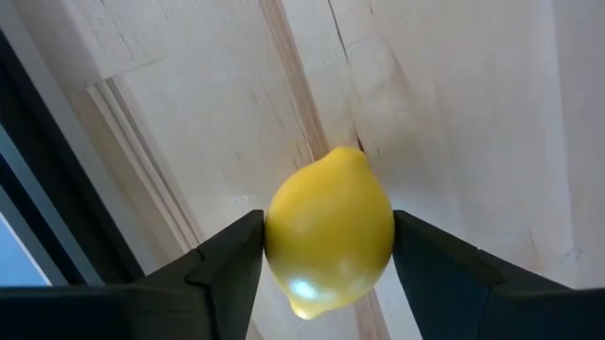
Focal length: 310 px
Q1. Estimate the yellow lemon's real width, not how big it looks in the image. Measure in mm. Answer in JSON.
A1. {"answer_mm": 43}

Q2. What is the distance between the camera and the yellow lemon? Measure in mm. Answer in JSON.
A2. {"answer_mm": 88}

